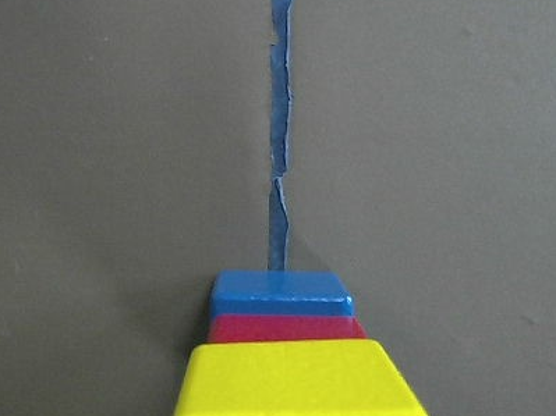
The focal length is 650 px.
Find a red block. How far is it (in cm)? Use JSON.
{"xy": [230, 329], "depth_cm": 20.8}
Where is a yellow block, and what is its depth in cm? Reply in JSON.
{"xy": [275, 405], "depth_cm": 14.1}
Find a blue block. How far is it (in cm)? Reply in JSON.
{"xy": [258, 294], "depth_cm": 22.9}
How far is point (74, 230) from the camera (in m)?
0.27
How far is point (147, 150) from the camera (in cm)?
27.4
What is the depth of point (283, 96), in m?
0.28
